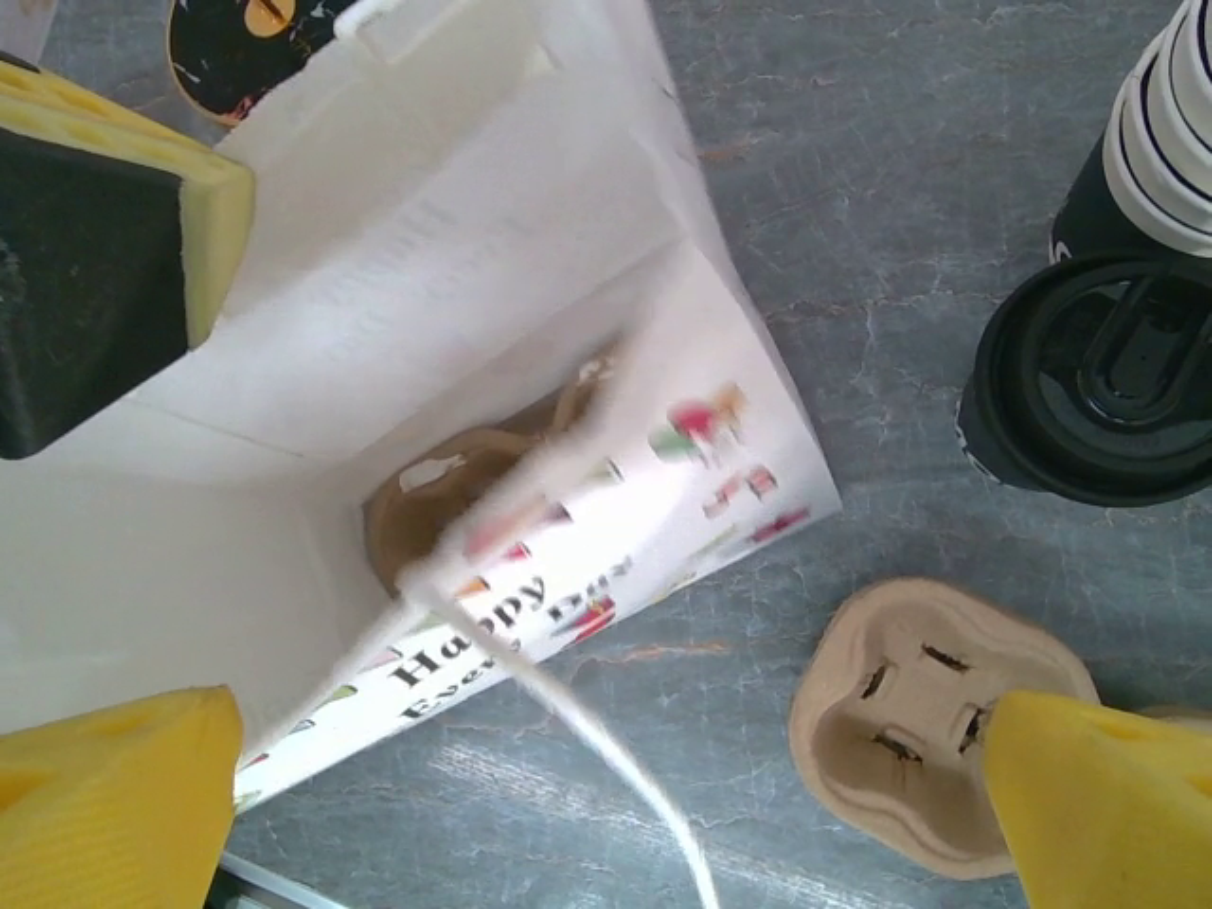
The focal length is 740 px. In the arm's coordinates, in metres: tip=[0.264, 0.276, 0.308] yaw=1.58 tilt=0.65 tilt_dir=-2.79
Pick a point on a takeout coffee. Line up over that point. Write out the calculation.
Takeout coffee: at (1095, 379)
Going straight down, the gripper lands at: (757, 604)
Error right in the image ~ 0.119 m
Error up in the image ~ 0.079 m
Image right, in the arm's axes = (cos(yaw), sin(yaw)) = (cos(1.58), sin(1.58)) = (-0.009, 1.000)
Image up, in the arm's axes = (-sin(yaw), cos(yaw)) = (-1.000, -0.009)
Move = error right * image right + error up * image up = 0.119 * (-0.009, 1.000) + 0.079 * (-1.000, -0.009) = (-0.080, 0.118) m
Target = tip + move = (0.264, 0.276) + (-0.080, 0.118) = (0.184, 0.394) m
Length of the move = sqrt((-0.080)**2 + 0.118**2) = 0.143 m
Lined up before the move (within 0.02 m)? 0.143 >= 0.02, so no
